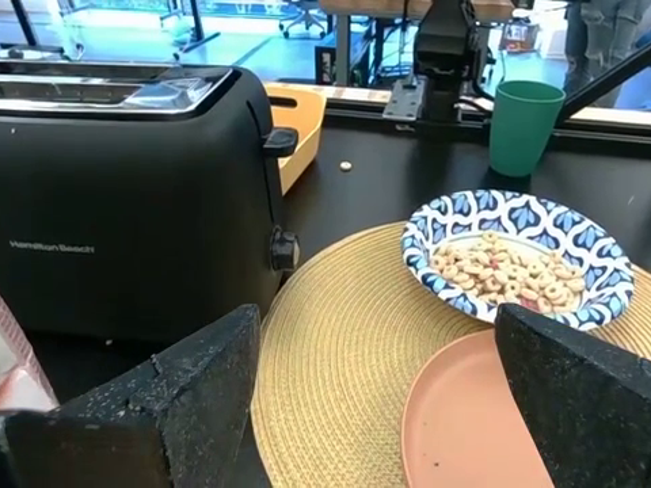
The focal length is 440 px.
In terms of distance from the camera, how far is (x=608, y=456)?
6.7 cm

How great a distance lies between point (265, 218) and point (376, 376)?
139mm

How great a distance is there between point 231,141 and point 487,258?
0.246 m

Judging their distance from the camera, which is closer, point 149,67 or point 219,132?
point 219,132

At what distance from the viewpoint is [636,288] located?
1.249 feet

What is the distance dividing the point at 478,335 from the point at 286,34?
4.159 meters

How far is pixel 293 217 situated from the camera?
484 millimetres

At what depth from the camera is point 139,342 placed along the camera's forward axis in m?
0.336

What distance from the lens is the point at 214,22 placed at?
4332mm

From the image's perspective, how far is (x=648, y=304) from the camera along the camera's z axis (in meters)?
0.365

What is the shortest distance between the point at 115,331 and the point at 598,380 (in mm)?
323

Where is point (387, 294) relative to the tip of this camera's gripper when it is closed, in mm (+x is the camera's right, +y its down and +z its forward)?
(40, 24, 272)

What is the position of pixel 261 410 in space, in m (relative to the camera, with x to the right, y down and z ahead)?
(-0.043, 0.112, 0.295)

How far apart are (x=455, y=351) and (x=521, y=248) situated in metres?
0.162

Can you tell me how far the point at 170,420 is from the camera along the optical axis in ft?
0.204

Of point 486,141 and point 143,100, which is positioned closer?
point 143,100

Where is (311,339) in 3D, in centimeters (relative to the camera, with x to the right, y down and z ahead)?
(-1.1, 7.5, 34.2)

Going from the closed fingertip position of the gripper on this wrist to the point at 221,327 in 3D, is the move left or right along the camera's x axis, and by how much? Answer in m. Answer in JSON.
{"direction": "left", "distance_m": 0.035}

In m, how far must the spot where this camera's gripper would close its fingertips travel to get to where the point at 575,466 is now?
0.050

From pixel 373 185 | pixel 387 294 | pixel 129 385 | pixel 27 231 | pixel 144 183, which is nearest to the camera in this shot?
pixel 129 385

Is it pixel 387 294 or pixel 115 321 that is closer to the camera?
pixel 115 321

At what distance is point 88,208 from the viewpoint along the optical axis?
0.852 feet

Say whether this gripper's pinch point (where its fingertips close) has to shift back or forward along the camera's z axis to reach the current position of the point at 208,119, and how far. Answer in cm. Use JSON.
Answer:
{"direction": "forward", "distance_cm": 14.0}

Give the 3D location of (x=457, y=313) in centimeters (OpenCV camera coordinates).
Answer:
(11.1, 5.8, 36.3)

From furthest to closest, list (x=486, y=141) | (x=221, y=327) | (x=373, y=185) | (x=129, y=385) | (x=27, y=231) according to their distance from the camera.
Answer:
(x=486, y=141) > (x=373, y=185) > (x=27, y=231) > (x=221, y=327) > (x=129, y=385)

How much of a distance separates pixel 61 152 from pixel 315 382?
0.699ft

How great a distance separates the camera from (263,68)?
10.846 feet
